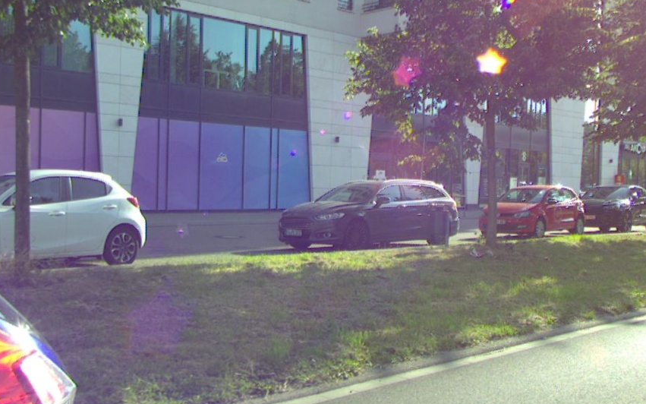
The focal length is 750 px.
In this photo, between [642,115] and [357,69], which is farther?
[642,115]

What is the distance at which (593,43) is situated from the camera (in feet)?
46.0

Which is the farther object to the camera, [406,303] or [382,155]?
[382,155]

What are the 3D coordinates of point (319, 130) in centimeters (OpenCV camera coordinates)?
(-18, -281, 3093)

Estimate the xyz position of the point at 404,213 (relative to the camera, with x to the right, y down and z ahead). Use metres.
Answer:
(1.73, 0.23, 16.66)

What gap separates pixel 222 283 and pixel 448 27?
8.00 metres

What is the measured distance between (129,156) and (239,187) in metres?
5.08

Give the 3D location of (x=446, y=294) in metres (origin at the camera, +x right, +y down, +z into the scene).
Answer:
(1.56, 1.13, 9.95)

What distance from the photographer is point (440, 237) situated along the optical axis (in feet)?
57.6

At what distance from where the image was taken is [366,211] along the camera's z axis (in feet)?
51.7

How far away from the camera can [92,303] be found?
25.2 ft

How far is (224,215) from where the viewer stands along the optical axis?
25.2 m

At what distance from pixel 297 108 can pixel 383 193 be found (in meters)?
14.6

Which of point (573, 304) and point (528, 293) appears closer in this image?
point (573, 304)

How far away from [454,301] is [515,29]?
7.53 metres

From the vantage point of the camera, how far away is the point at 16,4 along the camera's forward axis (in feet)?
22.3

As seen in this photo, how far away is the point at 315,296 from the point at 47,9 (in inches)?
174

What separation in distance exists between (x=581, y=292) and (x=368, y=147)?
74.5ft

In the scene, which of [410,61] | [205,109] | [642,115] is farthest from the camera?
[205,109]

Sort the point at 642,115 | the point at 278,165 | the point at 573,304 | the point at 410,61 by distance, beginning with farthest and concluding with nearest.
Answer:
the point at 278,165 → the point at 642,115 → the point at 410,61 → the point at 573,304

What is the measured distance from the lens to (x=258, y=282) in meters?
9.82

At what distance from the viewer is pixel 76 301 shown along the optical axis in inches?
306

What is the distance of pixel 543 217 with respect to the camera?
21.3 meters
